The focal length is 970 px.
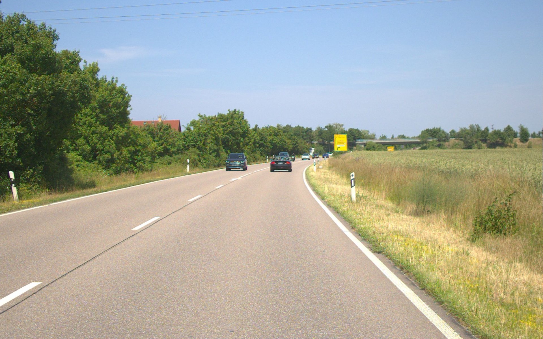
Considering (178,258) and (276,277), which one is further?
(178,258)

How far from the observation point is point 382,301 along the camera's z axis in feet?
33.2

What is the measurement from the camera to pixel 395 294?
1067 cm

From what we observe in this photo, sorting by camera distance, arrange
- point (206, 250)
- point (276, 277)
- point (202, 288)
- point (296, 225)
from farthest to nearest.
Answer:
point (296, 225) → point (206, 250) → point (276, 277) → point (202, 288)

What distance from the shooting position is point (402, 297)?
10404 mm

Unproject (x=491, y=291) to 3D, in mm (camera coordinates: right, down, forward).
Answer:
(2346, 1323, 10239)

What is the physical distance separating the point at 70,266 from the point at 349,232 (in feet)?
23.7

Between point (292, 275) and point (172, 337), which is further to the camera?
point (292, 275)

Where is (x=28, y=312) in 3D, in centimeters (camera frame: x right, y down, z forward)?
(-232, 140, 933)

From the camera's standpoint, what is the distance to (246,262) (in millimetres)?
13716

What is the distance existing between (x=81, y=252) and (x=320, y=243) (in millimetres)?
4168

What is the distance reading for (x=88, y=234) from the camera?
1850 cm

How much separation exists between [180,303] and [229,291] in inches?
35.4

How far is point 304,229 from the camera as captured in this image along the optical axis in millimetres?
19662

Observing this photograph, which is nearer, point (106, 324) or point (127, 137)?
point (106, 324)

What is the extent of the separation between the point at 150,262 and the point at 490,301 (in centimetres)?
561

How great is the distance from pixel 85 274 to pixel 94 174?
43643 mm

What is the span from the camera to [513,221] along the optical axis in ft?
59.1

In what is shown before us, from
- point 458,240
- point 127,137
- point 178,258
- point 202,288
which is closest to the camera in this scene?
point 202,288

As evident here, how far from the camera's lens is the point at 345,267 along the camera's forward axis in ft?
43.0

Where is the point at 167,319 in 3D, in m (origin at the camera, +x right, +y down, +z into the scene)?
(-0.95, 1.42, 8.98)

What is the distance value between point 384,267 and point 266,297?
3.19 m

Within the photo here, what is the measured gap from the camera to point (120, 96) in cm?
5936
